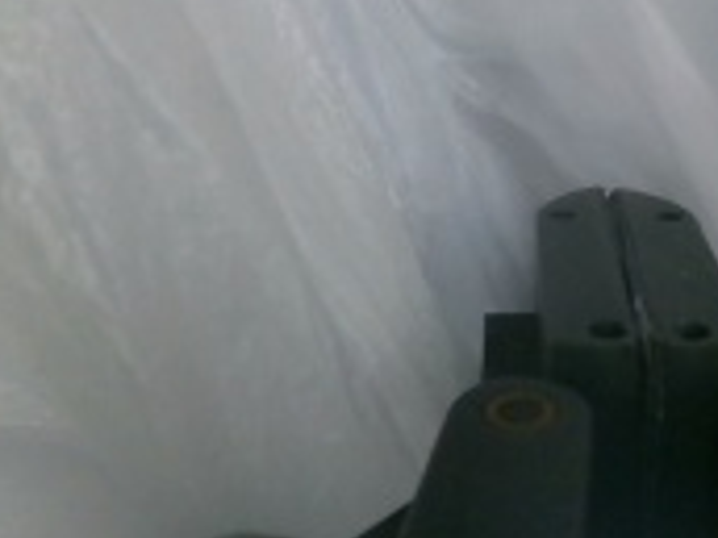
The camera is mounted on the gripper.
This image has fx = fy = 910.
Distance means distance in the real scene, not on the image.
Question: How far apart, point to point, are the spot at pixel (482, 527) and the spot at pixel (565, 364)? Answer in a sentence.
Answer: The vector from the spot at pixel (482, 527) to the spot at pixel (565, 364) has a length of 21 millimeters.

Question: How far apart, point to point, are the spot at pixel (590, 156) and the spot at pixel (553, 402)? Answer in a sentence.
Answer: The vector from the spot at pixel (590, 156) to the spot at pixel (553, 402) has a length of 47 millimeters.

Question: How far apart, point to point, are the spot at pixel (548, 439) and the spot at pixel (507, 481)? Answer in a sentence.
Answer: The vector from the spot at pixel (548, 439) to the spot at pixel (507, 481) has a length of 5 millimeters.

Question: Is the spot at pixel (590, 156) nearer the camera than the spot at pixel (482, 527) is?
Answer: no

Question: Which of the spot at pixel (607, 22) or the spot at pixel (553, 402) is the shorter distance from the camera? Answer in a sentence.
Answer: Out of the spot at pixel (607, 22) and the spot at pixel (553, 402), closest to the camera is the spot at pixel (553, 402).

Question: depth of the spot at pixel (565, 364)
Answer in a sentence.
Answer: The camera sees the spot at pixel (565, 364) at a depth of 76 millimeters.

